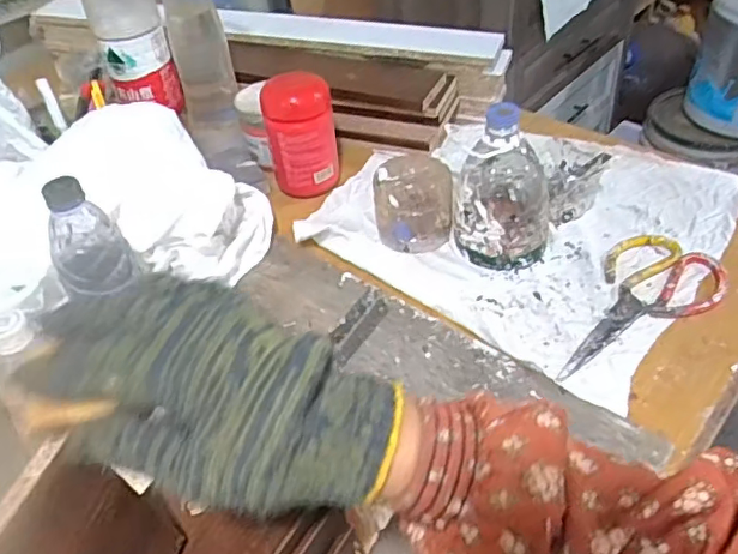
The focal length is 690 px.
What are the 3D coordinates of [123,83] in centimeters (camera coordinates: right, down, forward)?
(-33.0, -26.0, 92.8)

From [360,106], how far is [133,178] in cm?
35.0

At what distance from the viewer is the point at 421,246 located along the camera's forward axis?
31.87 inches

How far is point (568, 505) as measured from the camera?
0.281 metres

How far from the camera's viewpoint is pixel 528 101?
1864 mm

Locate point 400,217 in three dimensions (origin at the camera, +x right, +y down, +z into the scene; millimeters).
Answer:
(36, -67, 782)

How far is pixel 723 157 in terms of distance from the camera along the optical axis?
89.38 inches

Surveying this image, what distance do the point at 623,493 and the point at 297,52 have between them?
88.7 cm

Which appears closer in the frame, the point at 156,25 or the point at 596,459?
the point at 596,459

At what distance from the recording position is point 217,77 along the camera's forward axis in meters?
0.905

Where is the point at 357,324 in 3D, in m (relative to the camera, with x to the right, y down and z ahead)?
(-0.012, 0.049, 0.718)

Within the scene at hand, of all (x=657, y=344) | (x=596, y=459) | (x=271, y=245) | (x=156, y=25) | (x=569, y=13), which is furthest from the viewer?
(x=569, y=13)

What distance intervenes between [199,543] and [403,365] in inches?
13.84

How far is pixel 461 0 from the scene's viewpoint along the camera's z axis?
166.1cm

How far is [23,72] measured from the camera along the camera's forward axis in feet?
3.655

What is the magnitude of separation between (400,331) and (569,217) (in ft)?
0.957

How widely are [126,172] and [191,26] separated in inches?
8.63

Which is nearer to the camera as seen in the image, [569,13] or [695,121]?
[569,13]

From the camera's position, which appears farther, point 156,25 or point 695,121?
point 695,121

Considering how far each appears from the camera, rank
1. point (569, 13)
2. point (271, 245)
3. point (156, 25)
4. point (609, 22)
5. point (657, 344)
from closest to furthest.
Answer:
point (657, 344) < point (271, 245) < point (156, 25) < point (569, 13) < point (609, 22)

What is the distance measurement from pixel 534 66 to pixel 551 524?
1.686 metres

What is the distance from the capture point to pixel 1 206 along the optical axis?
758mm

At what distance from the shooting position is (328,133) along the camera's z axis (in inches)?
33.89
